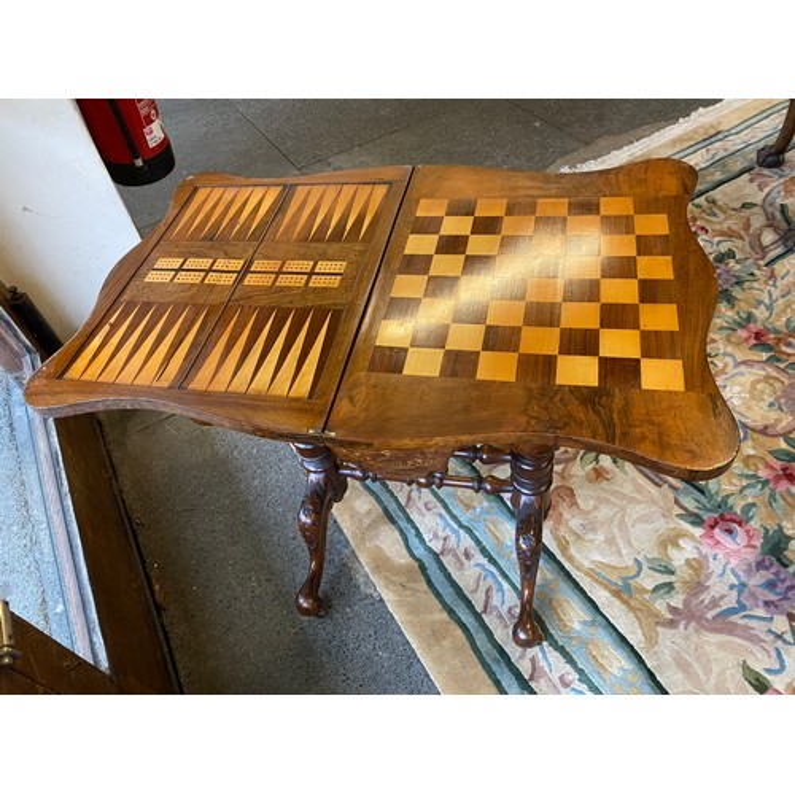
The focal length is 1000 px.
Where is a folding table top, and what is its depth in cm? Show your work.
Position in the image: (417, 314)
Edge pixels: (93, 314), (708, 318)
Apparent span = √((708 − 93)² + (318 − 314)²) = 615 px
Real span ≈ 82.9 cm
Distance = focal length × real span / apparent span = 1000 × 82.9 / 615 = 134.8 cm
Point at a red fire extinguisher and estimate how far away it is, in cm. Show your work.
Position in the image: (129, 139)
Edge pixels: (85, 99), (162, 177)
Apparent span = √((162 − 85)² + (177 − 99)²) = 110 px
Real span ≈ 23.1 cm
Distance = focal length × real span / apparent span = 1000 × 23.1 / 110 = 210.0 cm
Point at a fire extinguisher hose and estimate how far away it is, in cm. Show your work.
Position in the image: (126, 134)
Edge pixels: (110, 100), (142, 167)
Apparent span = √((142 − 110)² + (167 − 100)²) = 74 px
Real span ≈ 15.7 cm
Distance = focal length × real span / apparent span = 1000 × 15.7 / 74 = 212.2 cm
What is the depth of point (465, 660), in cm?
154.8
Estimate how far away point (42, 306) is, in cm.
184.3
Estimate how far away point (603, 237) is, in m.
1.391
